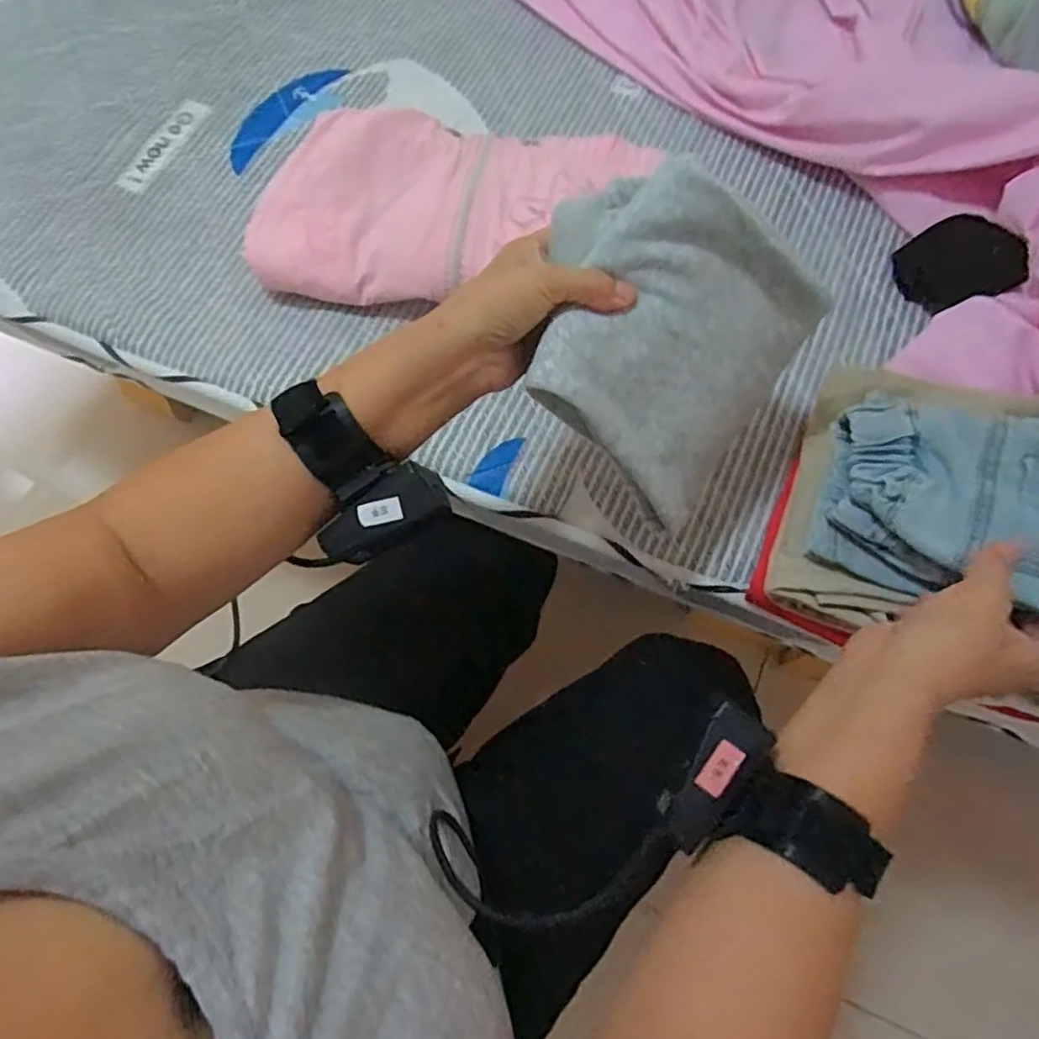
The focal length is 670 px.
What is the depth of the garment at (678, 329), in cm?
39.0
